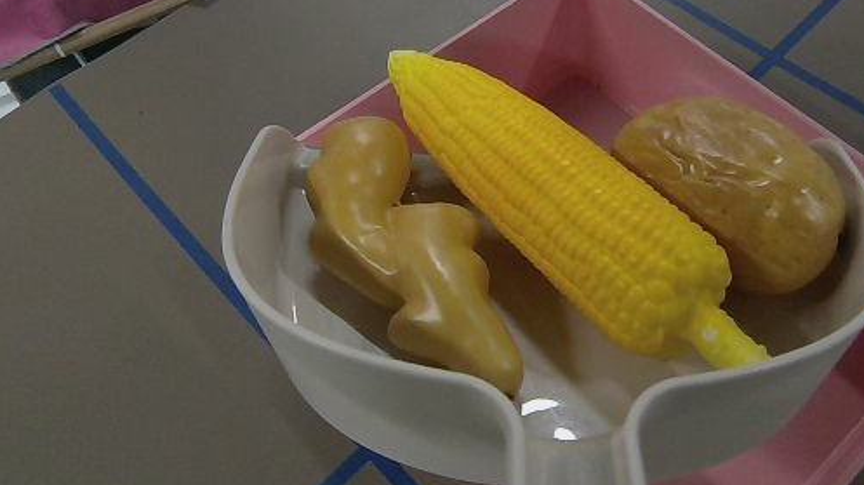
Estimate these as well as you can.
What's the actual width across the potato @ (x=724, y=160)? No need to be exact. Width-wise, the potato @ (x=724, y=160) comes in at 4 centimetres.
